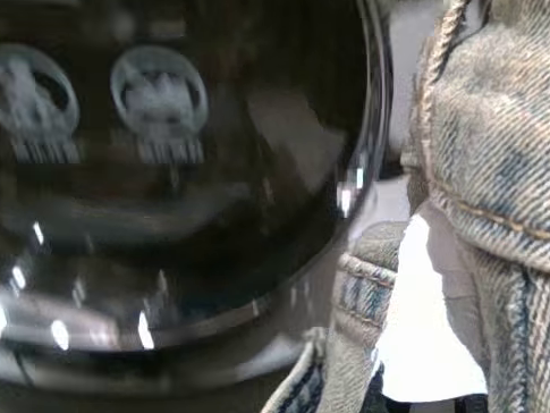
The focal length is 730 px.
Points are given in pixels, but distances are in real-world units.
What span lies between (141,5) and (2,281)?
0.262 meters

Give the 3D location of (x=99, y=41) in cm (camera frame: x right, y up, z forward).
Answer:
(-10.7, 10.5, 50.4)

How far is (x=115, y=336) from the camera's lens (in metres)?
0.630

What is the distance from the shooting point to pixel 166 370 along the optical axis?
0.639 meters

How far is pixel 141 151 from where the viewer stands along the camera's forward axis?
541 mm

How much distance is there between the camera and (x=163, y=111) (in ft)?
1.715

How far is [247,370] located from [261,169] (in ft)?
0.619

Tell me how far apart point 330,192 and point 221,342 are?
0.169 meters

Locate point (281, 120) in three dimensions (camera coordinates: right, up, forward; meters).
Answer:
(0.007, 0.058, 0.510)

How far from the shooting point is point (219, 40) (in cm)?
48.8

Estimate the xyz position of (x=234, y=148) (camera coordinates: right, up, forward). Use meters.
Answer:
(-0.026, 0.040, 0.528)

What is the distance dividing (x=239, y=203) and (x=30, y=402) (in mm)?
281

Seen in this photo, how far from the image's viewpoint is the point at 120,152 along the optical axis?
1.784 ft

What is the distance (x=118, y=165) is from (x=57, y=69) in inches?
2.90

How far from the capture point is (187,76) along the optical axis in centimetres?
50.7

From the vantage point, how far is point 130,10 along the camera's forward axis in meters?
0.490

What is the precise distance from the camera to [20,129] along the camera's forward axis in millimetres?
548

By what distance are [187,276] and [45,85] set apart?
0.551 ft
